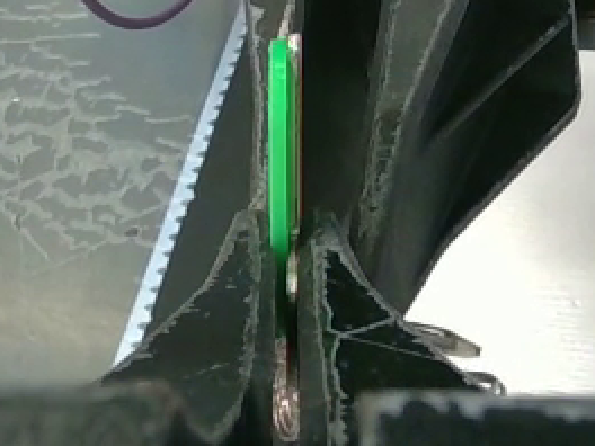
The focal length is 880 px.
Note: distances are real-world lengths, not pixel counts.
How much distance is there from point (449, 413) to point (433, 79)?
0.418 feet

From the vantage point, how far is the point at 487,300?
424 millimetres

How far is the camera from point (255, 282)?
109 mm

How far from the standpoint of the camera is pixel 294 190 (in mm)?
131

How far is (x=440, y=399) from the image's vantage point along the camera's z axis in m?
0.036

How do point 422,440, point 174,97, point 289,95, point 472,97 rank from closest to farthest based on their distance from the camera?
point 422,440 < point 289,95 < point 472,97 < point 174,97

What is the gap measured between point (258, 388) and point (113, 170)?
0.485 meters

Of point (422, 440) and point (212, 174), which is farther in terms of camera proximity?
point (212, 174)

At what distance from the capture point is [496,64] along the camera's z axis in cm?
17.5

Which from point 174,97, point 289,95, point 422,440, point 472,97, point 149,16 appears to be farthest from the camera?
point 149,16

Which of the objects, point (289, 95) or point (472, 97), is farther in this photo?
point (472, 97)

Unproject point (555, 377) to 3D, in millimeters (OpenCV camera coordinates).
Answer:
(114, 68, 397)

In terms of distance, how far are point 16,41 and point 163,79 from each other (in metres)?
0.147

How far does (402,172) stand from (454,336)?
0.268 metres

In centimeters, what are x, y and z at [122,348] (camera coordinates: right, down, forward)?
(-9.4, 6.7, 48.6)

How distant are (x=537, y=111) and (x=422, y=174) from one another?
40mm

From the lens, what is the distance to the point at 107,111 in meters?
0.572

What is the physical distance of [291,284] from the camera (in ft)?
0.378

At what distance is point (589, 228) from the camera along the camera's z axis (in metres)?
0.421

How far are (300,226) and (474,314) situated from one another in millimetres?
303

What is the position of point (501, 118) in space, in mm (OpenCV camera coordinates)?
(44, -23, 187)

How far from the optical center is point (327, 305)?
102 mm

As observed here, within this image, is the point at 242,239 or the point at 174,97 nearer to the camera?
the point at 242,239
